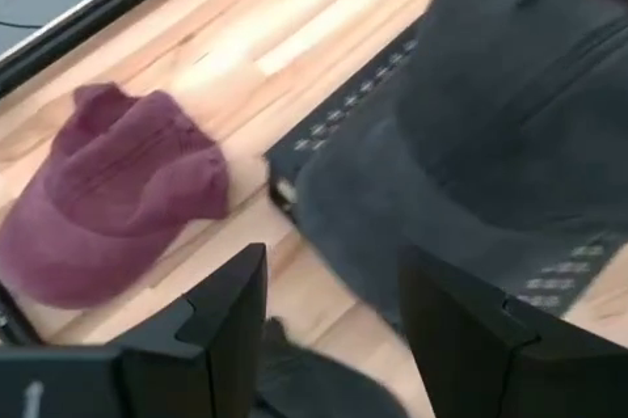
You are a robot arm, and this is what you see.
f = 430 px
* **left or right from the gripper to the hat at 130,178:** left
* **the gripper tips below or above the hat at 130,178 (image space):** below
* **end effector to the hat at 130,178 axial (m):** 0.26
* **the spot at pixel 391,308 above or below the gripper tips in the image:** below
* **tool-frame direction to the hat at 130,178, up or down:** down
